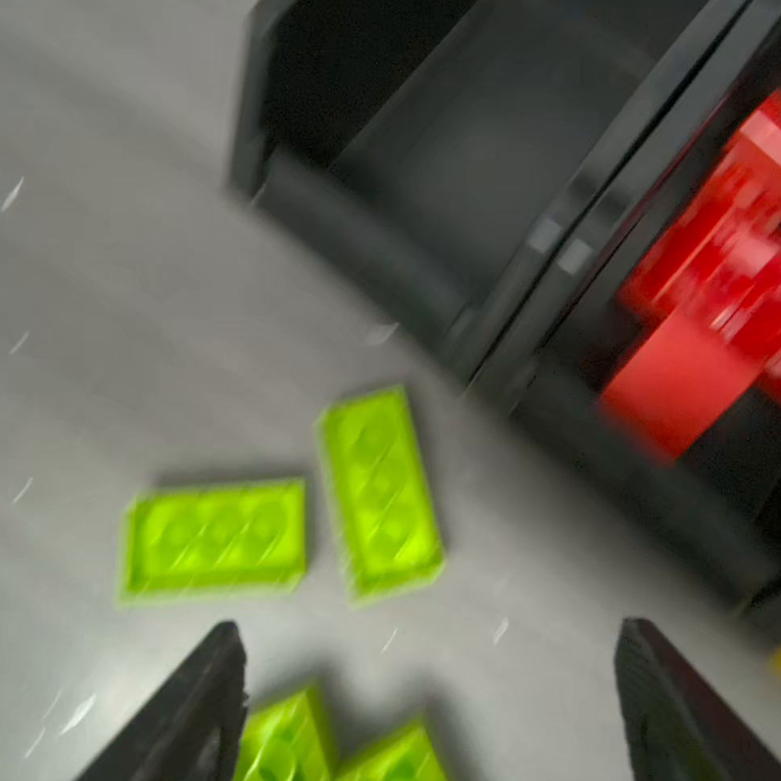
Quick check: if the gripper pushes 20 cm straight ahead, do the fingertips go beyond the smooth red block at 686,376?
Yes.
which way does the smooth red block at 686,376 need to move to get to the black container at 477,46? left or right?
Left.
From the smooth red block at 686,376, is the black container at 477,46 down or up in the frame?
Up.
In terms of distance from the camera, is the black container at 477,46 closer or farther than the smooth red block at 686,376?
Farther.
